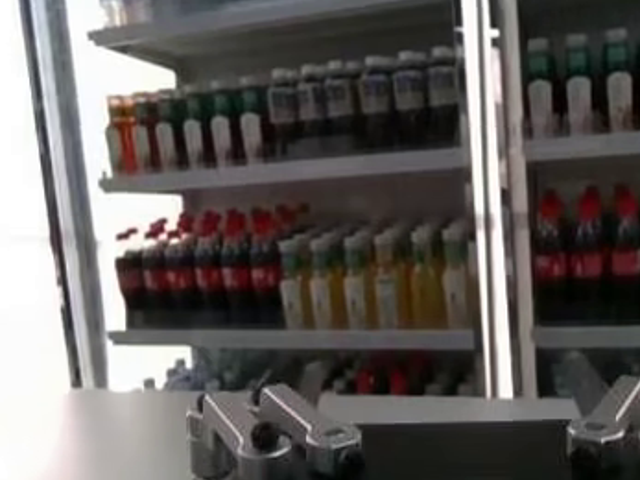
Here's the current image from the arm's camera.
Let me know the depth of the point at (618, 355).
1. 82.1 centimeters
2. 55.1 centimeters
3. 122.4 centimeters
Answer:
3
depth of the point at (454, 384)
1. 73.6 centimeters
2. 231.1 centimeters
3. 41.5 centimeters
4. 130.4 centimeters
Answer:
4
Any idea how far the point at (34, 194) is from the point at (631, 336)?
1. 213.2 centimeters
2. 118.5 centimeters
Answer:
1
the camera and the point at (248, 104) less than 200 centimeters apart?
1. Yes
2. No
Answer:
1
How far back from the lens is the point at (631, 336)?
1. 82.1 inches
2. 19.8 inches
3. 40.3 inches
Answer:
3
